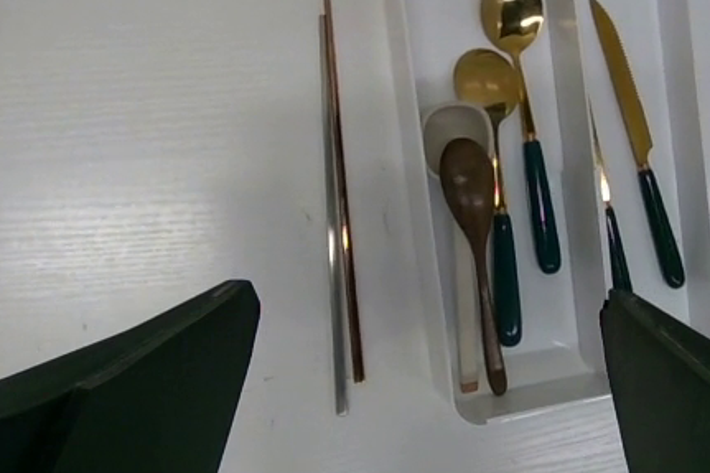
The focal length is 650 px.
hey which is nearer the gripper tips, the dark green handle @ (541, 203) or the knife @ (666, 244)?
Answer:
dark green handle
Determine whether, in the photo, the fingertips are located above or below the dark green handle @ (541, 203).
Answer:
below
